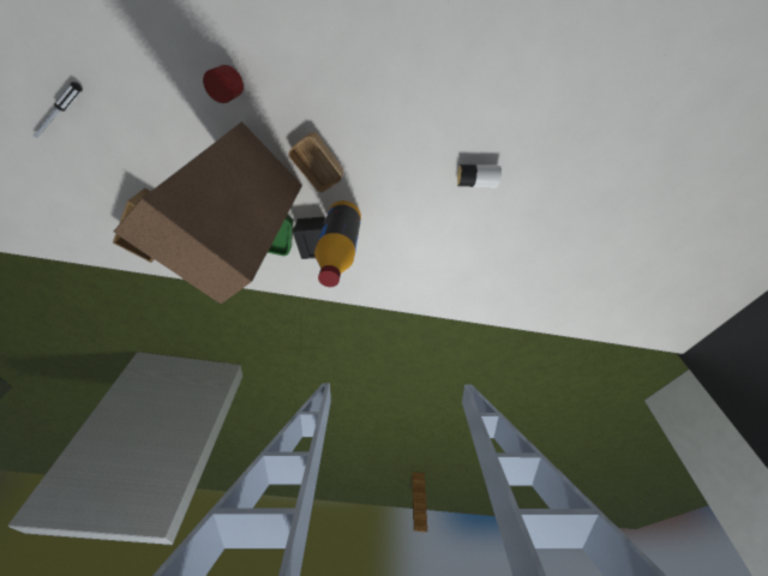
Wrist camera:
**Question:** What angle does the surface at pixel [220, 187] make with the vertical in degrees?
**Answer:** 0°

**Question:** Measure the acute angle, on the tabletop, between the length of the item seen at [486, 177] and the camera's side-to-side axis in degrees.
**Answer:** 1°

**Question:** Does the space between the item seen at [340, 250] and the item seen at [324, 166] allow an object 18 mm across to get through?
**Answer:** yep

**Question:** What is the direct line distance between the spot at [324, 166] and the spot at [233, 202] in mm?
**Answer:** 181 mm

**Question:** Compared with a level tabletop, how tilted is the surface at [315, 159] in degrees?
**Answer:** 0°

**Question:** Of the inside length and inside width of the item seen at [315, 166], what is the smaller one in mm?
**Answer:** 47 mm

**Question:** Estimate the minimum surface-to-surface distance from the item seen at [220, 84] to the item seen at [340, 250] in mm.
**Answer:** 201 mm

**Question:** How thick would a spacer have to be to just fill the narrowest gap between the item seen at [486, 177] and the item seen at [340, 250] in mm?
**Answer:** 170 mm

